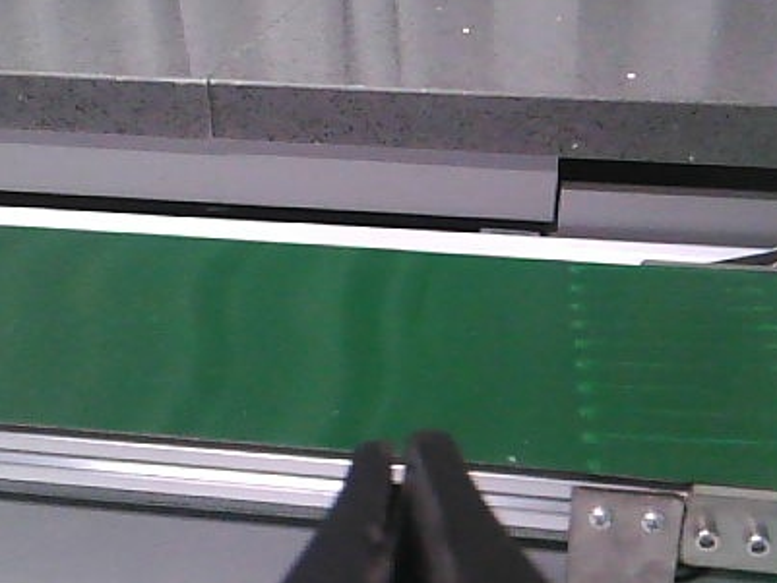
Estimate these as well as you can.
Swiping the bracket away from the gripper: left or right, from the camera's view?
Right
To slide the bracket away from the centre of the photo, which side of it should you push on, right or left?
Left
